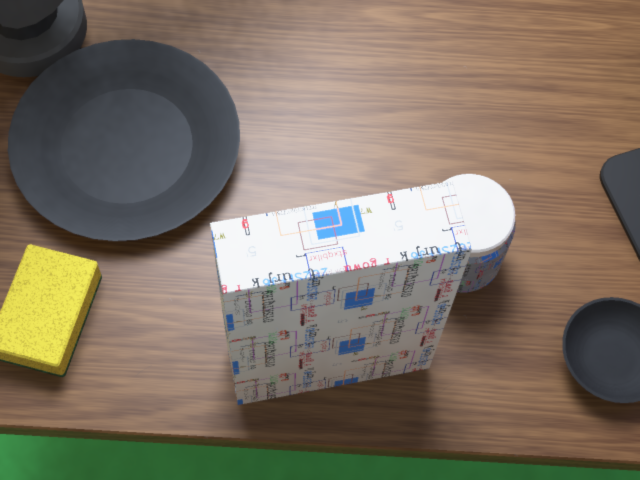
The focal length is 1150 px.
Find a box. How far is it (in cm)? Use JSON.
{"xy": [338, 289], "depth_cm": 87.7}
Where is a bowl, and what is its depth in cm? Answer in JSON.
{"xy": [605, 348], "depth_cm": 112.5}
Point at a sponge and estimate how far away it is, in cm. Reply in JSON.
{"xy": [47, 309], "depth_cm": 109.3}
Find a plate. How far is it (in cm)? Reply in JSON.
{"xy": [123, 139], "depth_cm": 120.7}
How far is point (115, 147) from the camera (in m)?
1.203
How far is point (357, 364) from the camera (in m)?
1.057
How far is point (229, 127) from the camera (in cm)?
119.9
